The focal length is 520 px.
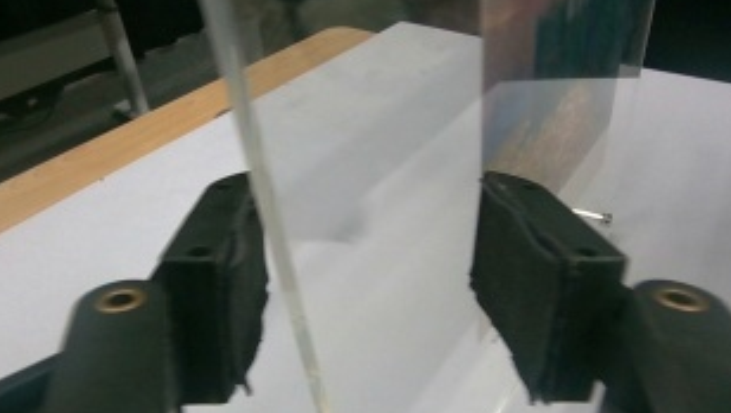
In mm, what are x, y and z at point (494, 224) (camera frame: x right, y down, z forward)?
(25, 4, 102)

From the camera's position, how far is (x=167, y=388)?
0.06m

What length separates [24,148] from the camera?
1.68m

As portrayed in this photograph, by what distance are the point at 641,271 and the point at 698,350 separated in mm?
249

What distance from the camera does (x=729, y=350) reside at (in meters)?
0.07

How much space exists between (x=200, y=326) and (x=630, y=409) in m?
0.07

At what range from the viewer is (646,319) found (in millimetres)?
72

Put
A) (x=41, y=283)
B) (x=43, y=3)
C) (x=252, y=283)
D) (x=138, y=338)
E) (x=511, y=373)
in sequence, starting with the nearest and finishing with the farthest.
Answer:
(x=138, y=338)
(x=252, y=283)
(x=511, y=373)
(x=41, y=283)
(x=43, y=3)

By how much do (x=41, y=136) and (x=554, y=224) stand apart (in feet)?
6.65

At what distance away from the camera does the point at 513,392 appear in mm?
227

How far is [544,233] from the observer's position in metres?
0.09

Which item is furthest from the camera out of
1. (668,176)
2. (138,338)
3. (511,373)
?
(668,176)

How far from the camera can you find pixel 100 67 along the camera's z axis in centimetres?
174.5

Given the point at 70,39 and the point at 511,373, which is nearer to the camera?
the point at 511,373

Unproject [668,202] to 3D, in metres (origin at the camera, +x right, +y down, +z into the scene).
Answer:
(0.194, -0.002, 0.340)

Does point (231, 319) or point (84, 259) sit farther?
point (84, 259)

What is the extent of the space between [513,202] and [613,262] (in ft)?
0.08

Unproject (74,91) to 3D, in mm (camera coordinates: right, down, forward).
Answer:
(-1139, -451, 1980)

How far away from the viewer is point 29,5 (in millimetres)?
1527

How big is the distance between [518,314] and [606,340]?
0.01 m

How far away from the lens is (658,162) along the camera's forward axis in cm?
37.7

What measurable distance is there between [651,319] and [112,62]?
1.97 m

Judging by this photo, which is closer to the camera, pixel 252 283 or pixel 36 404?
pixel 36 404
